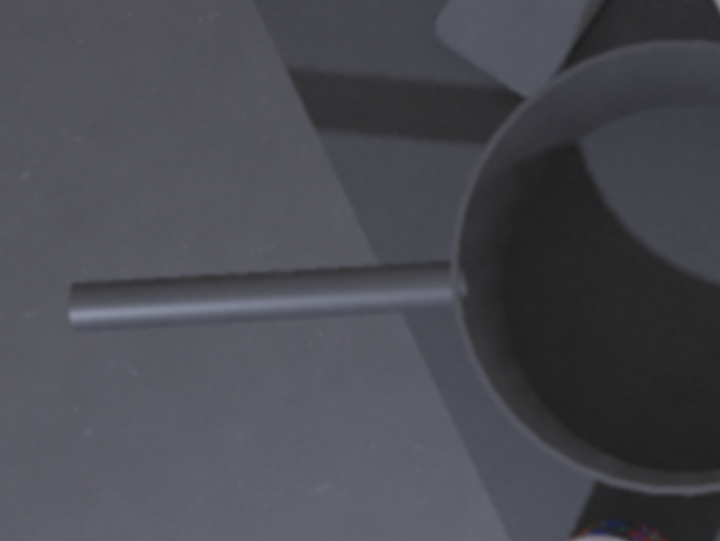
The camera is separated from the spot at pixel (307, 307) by sixty-nine centimetres.
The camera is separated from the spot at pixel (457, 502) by one hundred forty-five centimetres.
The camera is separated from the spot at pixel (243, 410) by one hundred fifty-two centimetres.
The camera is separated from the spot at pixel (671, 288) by seventy-seven centimetres.
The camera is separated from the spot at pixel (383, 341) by one hundred forty-nine centimetres.
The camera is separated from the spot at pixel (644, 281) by seventy-seven centimetres.
